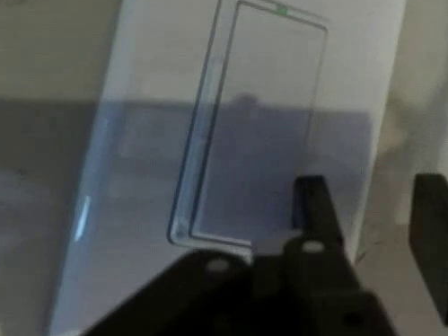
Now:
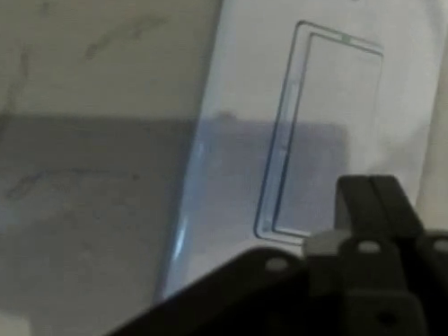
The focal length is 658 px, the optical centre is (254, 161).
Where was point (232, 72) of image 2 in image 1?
[141, 45]
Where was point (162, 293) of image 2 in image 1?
[57, 301]
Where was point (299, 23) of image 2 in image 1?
out of view
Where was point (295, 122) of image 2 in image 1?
[218, 106]
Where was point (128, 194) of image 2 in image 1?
[12, 189]
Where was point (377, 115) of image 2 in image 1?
[319, 99]
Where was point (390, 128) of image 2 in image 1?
[336, 115]
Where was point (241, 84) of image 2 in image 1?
[153, 59]
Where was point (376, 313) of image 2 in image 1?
on the gripper
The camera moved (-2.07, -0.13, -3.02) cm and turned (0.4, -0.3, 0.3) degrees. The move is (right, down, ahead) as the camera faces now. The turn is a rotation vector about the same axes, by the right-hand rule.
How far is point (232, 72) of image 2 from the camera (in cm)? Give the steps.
In image 1: (141, 45)
Lens distortion: small
With the camera's turn undone = (141, 45) rotated by (-0.4, 0.3, -0.3) degrees = (144, 50)
Shift in x = 144 - 232 = -88 px
Pixels from centre = 144 - 254 = -110 px
Depth = (focal length * move right - pixels from centre * move ahead) / shift = (658 * (-2.07) - (-110) * (-3.02)) / (-88) = (-1362.06 - 332.2) / (-88) = -1694.26 / (-88) = 19.3 cm
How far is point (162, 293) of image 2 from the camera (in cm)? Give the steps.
In image 1: (57, 301)
Lens distortion: small
With the camera's turn undone = (57, 301) rotated by (-0.4, 0.3, -0.3) degrees = (61, 307)
Shift in x = 61 - 162 = -101 px
Pixels from centre = 61 - 254 = -193 px
Depth = (focal length * move right - pixels from centre * move ahead) / shift = (658 * (-2.07) - (-193) * (-3.02)) / (-101) = (-1362.06 - 582.86) / (-101) = -1944.92 / (-101) = 19.3 cm
